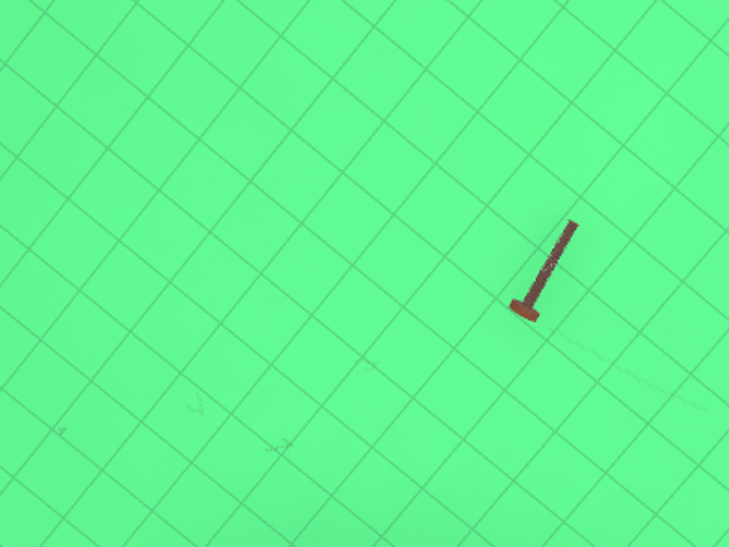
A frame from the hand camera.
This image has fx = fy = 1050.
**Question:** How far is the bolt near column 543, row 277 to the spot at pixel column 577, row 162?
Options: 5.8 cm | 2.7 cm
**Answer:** 2.7 cm

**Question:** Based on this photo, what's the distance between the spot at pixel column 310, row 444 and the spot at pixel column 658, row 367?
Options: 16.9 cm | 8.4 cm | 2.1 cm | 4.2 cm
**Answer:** 8.4 cm

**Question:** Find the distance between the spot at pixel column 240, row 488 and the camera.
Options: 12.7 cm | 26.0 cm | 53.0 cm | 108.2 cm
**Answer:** 26.0 cm

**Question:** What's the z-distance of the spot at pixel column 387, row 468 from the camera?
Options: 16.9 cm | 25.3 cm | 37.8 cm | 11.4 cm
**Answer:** 25.3 cm

